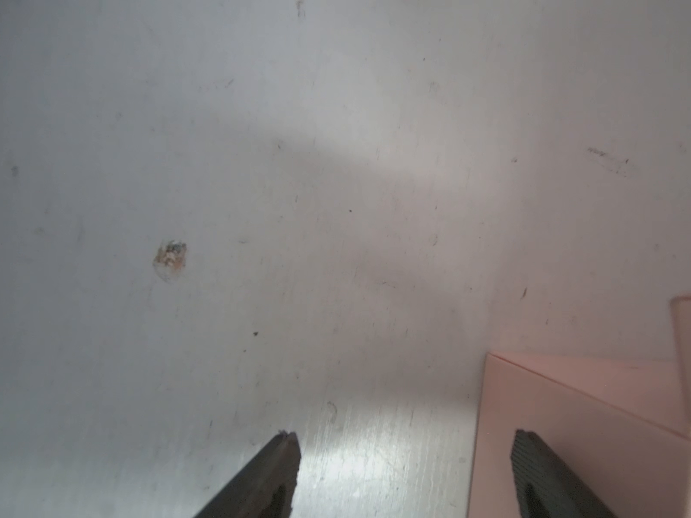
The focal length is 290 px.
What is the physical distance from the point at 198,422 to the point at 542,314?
0.514 feet

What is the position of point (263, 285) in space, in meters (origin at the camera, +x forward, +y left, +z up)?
(0.113, 0.030, -0.010)

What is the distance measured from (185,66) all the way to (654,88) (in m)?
0.24

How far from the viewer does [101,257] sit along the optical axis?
0.10 meters

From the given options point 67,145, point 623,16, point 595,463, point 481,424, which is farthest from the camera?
point 623,16

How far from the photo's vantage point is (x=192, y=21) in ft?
0.36

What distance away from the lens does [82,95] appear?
0.344 ft

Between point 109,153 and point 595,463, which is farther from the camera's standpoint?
point 109,153

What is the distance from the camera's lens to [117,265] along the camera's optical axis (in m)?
0.10

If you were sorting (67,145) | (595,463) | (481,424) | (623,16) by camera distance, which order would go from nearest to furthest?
(595,463), (67,145), (481,424), (623,16)

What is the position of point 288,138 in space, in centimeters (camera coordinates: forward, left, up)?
(11.6, 2.1, 4.3)

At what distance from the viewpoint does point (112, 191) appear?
10.6 cm

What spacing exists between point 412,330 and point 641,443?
0.252 ft

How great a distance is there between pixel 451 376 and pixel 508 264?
57mm

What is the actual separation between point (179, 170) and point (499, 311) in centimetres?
14.3

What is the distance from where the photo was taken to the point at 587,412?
7.9 cm

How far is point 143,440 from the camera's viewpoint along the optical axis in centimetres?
10.6

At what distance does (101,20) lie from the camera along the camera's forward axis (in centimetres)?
10.6

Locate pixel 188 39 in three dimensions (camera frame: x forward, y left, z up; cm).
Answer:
(11.1, 5.3, 7.1)

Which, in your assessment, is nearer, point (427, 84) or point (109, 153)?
point (109, 153)

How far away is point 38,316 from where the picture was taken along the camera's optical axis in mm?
102

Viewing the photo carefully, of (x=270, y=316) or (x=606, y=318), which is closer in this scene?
(x=270, y=316)
